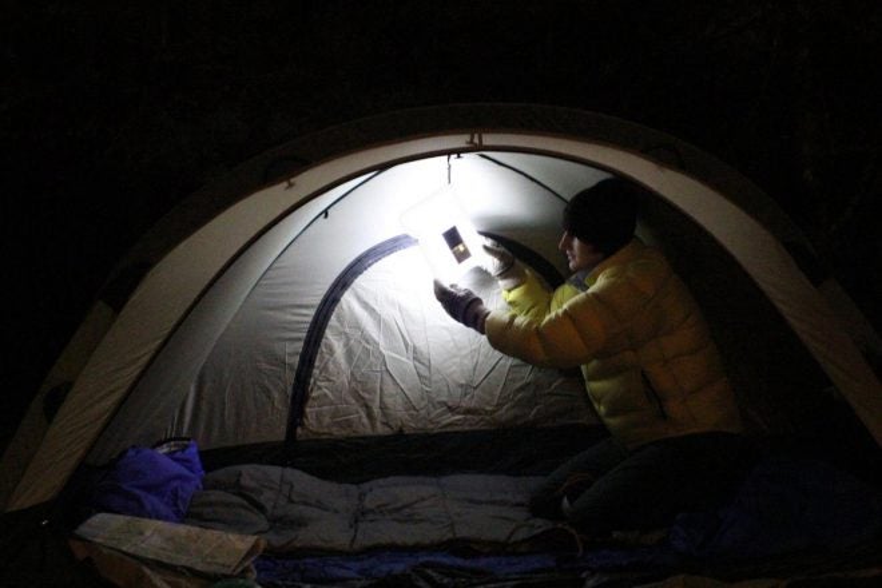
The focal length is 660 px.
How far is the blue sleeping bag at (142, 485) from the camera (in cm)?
215.0
